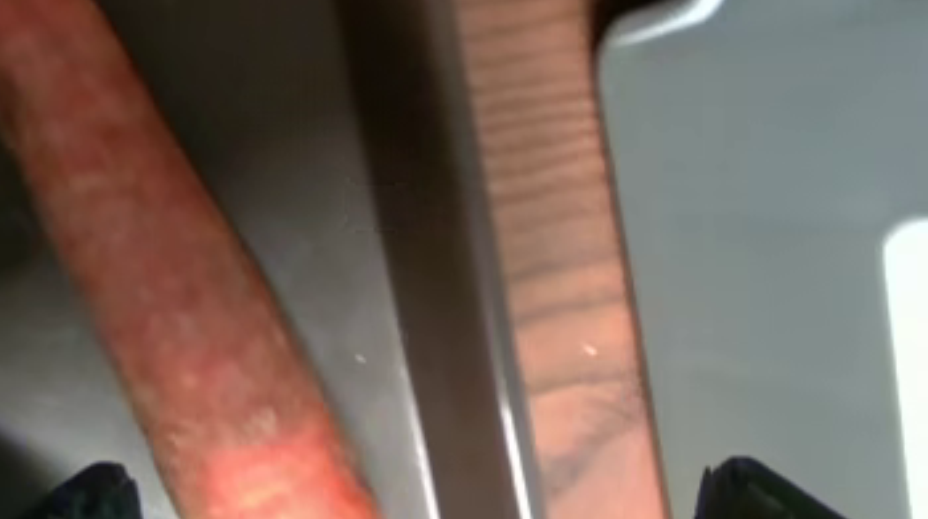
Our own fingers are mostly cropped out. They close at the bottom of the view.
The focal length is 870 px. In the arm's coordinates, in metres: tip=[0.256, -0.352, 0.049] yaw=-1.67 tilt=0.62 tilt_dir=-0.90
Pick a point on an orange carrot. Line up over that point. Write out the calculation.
Orange carrot: at (277, 504)
Going straight down, the gripper lands at: (310, 433)
Gap right in the image: about -0.005 m
Gap up in the image: about -0.009 m
Image right, in the arm's axes = (cos(yaw), sin(yaw)) = (cos(-1.67), sin(-1.67)) = (-0.099, -0.995)
Image up, in the arm's axes = (-sin(yaw), cos(yaw)) = (0.995, -0.099)
Move = gap right * image right + gap up * image up = -0.005 * (-0.099, -0.995) + (-0.009) * (0.995, -0.099) = (-0.008, 0.006) m
Goal = tip + move = (0.256, -0.352) + (-0.008, 0.006) = (0.248, -0.346) m
Length of the move = sqrt((-0.008)^2 + 0.006^2) = 0.010 m
Lined up already (within 0.02 m)? 0.010 < 0.02, so yes
